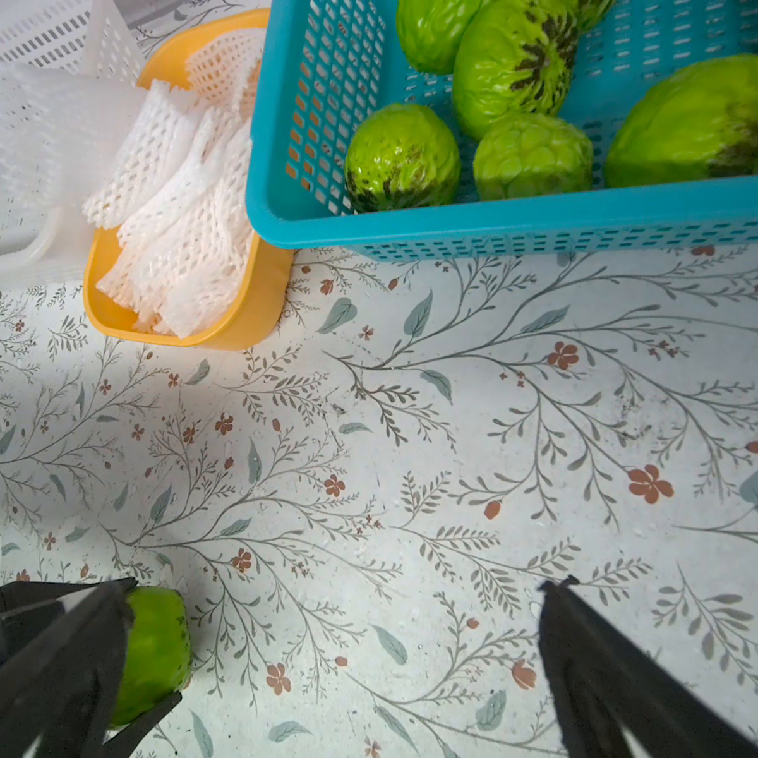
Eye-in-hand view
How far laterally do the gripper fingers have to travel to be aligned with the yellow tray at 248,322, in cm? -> left 6 centimeters
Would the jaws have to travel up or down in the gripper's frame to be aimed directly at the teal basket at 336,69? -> up
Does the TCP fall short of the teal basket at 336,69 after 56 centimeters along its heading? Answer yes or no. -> no
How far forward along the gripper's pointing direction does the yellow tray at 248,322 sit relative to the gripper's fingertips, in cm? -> approx. 22 centimeters
